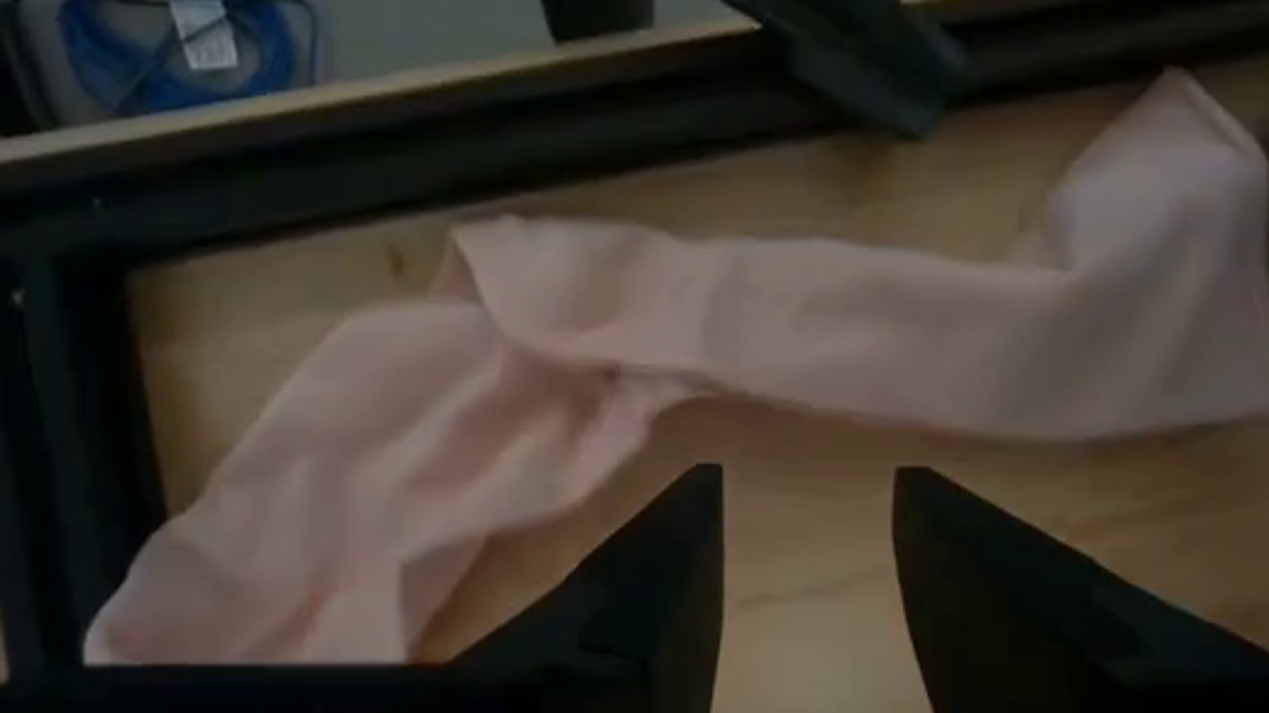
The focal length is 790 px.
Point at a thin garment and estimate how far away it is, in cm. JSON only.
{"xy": [477, 396], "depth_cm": 16.5}
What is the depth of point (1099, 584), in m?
0.071
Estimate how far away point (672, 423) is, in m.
0.172
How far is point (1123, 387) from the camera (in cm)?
17.0
